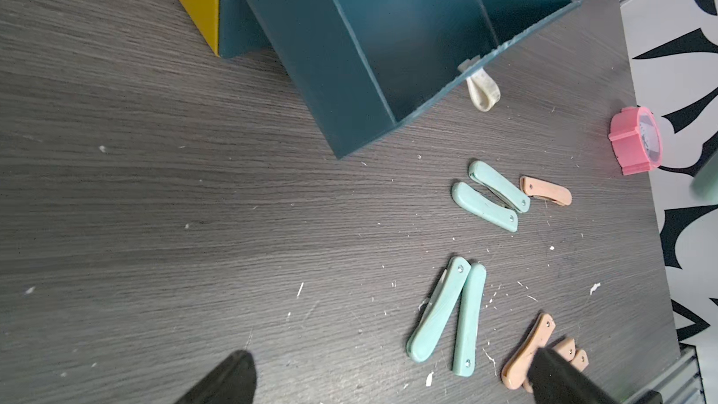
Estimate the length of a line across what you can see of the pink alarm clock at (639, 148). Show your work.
Actual size ≈ 10.9 cm
Opposite edges: (623, 109), (648, 170)
Apparent size = √((648 - 623)² + (170 - 109)²) = 66 px
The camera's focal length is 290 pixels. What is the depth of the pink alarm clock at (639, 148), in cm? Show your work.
Depth = focal length · actual size / apparent size = 290 · 10.9 / 66 = 47.9 cm
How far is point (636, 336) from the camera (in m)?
0.465
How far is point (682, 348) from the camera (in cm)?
58.7
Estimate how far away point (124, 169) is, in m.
0.169
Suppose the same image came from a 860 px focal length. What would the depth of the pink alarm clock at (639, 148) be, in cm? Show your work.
Depth = focal length · actual size / apparent size = 860 · 10.9 / 66 = 142.0 cm
